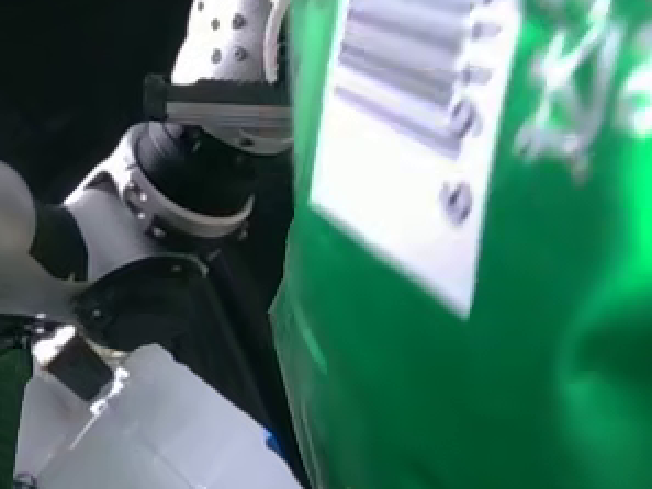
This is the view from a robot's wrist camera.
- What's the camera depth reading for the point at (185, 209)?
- 38.9 cm
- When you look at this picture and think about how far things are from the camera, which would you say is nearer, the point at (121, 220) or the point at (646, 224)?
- the point at (646, 224)
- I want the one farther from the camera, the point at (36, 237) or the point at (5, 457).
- the point at (36, 237)
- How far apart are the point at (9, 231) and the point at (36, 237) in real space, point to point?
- 1.5 cm
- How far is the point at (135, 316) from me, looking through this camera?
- 40.8 cm
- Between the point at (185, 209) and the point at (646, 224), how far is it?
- 33.0 cm
